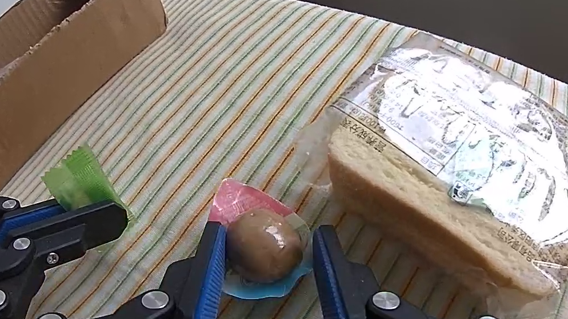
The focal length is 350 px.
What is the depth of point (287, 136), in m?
0.174
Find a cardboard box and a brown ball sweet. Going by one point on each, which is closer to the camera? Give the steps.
Cardboard box: at (93, 14), depth ~ 20.2 cm
Brown ball sweet: at (264, 249), depth ~ 11.4 cm
Comparison: 11.4 < 20.2
Closer: brown ball sweet
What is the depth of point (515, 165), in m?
0.101
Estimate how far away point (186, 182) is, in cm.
17.1
